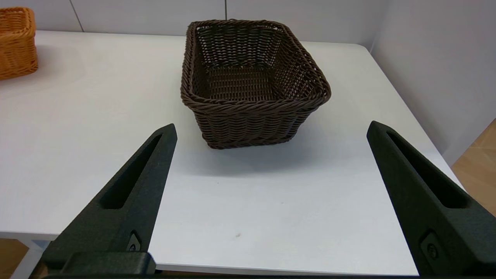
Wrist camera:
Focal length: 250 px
If something struck the orange basket at pixel (x=18, y=49) on its left as seen in the photo, would the orange basket at pixel (x=18, y=49) move toward the edge or the middle of the frame?
The middle
Is it true that the part of the orange basket at pixel (x=18, y=49) is anywhere but the left half of the image?
No
